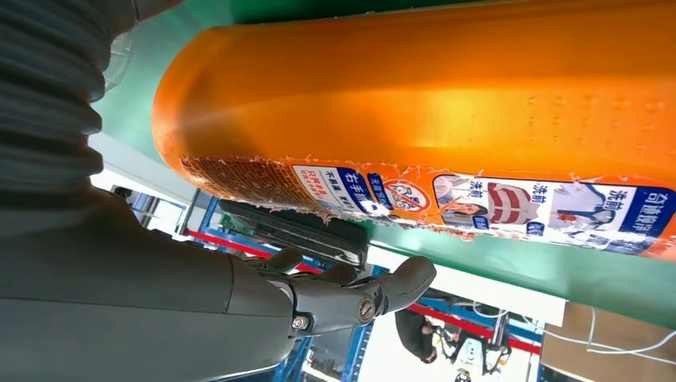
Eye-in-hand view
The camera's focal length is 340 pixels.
Prompt: Need depth of the spot at 542,296 from the camera. Use millimeters.
Response: 575

Prompt: What depth would a depth sensor at the camera report for the spot at 273,219 in millimeters?
Response: 557

Prompt: How far would I have to move to get from the spot at 273,219 to the spot at 542,296 in a straight line in millimeters?
Response: 469

